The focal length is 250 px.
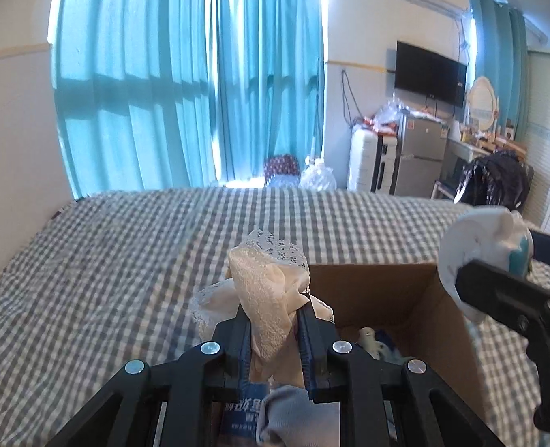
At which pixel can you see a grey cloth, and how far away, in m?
(299, 422), 0.120 m

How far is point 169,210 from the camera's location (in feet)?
1.65

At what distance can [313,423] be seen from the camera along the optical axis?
11.9cm

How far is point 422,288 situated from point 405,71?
2090 millimetres

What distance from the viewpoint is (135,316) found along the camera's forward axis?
0.27 meters

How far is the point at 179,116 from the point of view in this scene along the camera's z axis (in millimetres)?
1306

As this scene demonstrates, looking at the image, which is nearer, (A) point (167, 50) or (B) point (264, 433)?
(B) point (264, 433)

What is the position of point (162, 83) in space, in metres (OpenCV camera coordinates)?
(-0.586, -0.743, 1.064)

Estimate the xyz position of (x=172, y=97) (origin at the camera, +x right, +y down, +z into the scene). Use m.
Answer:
(-0.563, -0.703, 1.173)

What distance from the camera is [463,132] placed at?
1.56m

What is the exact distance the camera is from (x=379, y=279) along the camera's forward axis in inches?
8.94

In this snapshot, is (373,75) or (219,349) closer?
(219,349)

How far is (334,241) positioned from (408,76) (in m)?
2.00

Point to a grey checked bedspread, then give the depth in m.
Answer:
[121,268], 0.357 m

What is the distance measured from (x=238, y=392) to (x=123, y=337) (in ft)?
0.86

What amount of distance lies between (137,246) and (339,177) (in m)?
2.00

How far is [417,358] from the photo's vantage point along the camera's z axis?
0.22 m

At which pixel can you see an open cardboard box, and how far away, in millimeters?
(368, 280), 229 millimeters

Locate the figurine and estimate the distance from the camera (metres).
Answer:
[482,252], 0.076 metres

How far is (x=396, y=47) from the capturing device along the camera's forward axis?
59.75 inches

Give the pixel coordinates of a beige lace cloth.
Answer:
(267, 280)

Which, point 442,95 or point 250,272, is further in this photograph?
point 442,95

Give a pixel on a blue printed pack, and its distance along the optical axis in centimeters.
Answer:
(242, 410), 15.9 centimeters
